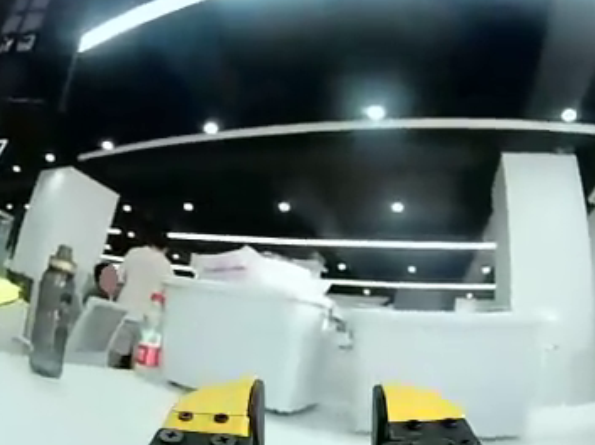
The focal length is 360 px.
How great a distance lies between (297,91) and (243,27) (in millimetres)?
765

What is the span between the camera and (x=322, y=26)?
2.241m

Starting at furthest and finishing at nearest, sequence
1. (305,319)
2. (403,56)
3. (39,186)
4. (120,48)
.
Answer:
(39,186) → (120,48) → (403,56) → (305,319)

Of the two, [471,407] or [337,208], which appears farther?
[337,208]

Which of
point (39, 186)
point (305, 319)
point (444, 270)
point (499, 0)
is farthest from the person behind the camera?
point (444, 270)

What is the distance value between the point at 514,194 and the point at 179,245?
527.4cm

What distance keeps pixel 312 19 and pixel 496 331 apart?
2.334 meters

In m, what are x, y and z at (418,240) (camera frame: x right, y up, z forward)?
(1.791, -0.270, 5.069)

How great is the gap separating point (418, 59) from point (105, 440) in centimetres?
272.0

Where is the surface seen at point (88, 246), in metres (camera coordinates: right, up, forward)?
(-3.009, -0.369, 4.490)

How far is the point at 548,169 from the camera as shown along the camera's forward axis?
2.515m

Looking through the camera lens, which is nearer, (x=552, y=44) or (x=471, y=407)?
(x=471, y=407)

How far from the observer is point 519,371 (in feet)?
1.635

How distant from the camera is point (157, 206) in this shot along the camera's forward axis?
5.625 metres

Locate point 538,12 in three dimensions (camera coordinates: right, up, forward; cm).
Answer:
(152.9, 135.9, 161.3)

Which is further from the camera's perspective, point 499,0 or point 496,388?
point 499,0

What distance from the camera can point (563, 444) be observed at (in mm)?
379

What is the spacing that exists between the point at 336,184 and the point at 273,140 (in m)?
0.955

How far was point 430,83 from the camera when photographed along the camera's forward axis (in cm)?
250.2

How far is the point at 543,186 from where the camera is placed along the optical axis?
2.485 m

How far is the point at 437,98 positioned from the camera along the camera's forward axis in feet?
8.654

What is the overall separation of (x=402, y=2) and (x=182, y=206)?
4465 millimetres

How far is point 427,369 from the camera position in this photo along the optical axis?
1.836 ft
